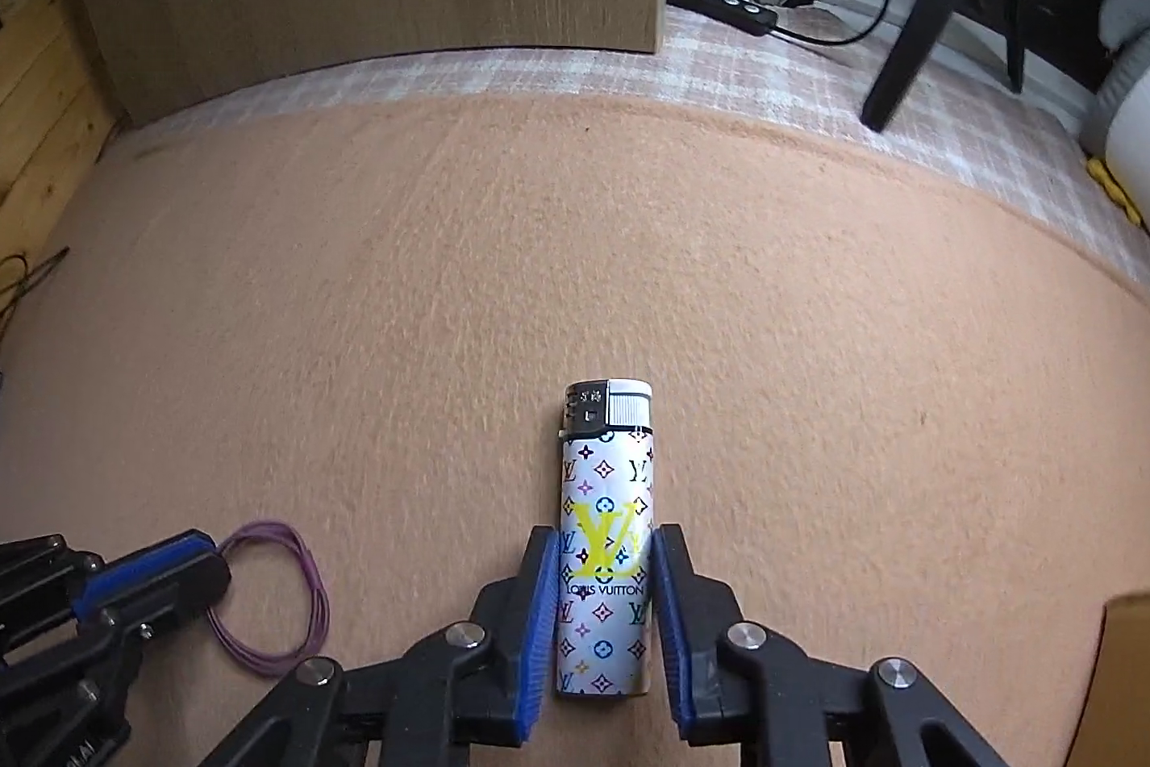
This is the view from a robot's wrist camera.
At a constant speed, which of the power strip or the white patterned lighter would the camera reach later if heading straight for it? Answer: the power strip
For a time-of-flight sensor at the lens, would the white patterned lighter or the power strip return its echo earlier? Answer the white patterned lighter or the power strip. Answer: the white patterned lighter
